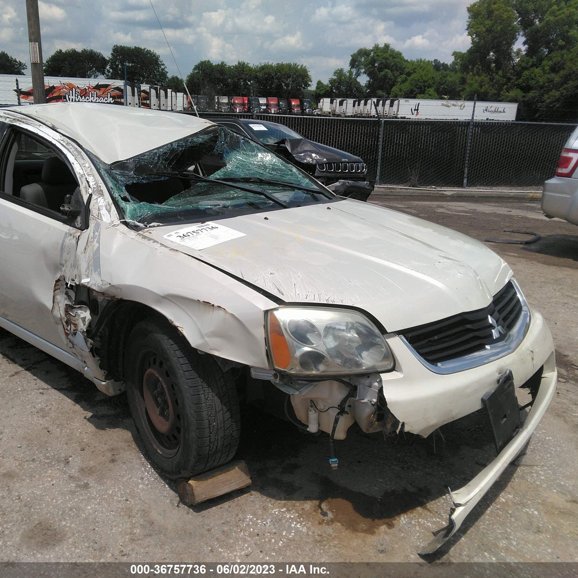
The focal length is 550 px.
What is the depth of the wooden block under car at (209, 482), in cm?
242.0
